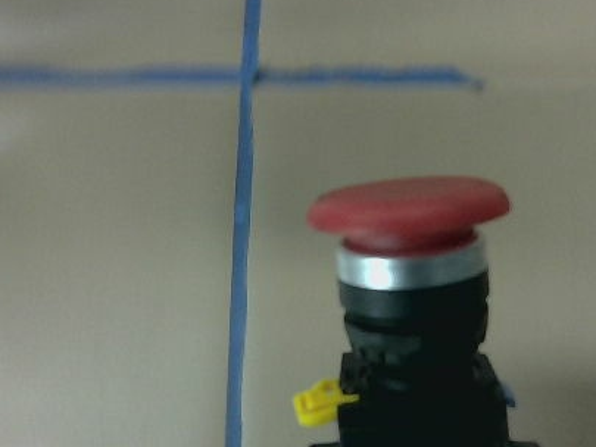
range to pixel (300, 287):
15.5 inches
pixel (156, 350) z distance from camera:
16.4 inches
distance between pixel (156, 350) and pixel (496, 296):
8.0 inches
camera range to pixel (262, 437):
15.4 inches
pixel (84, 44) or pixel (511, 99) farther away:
pixel (84, 44)
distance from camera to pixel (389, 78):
15.5 inches
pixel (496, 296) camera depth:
14.2 inches
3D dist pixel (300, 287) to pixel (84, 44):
8.4 inches
